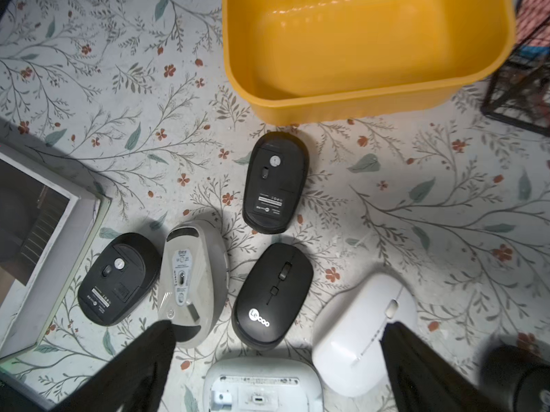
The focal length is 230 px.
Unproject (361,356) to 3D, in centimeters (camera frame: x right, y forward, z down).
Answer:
(7.5, 20.0, 12.2)

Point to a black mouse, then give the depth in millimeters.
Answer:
[273,295], 218 millimeters

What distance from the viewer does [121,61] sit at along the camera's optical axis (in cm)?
30.8

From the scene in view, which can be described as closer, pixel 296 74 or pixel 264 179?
pixel 264 179

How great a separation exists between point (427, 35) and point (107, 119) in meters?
0.40

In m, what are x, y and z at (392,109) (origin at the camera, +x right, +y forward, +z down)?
(0.121, 0.234, -0.093)

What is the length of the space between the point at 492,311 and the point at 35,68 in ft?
2.02

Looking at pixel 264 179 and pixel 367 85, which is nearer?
pixel 264 179

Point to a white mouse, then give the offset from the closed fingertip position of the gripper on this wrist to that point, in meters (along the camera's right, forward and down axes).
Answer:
(364, 335), offset (0.076, 0.107, 0.057)

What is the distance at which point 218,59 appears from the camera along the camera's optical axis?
29.0 cm

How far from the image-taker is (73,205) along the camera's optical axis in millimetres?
239

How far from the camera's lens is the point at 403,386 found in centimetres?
8.4

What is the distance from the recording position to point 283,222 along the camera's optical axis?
0.23 m

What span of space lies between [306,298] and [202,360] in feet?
0.41

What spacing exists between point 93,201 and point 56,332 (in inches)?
5.73

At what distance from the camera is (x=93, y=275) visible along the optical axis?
240 mm

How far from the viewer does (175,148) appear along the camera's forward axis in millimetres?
281

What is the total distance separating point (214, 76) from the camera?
287mm

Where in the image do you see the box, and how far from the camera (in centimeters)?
[364, 53], 26.0 centimeters

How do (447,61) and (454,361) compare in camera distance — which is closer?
(454,361)
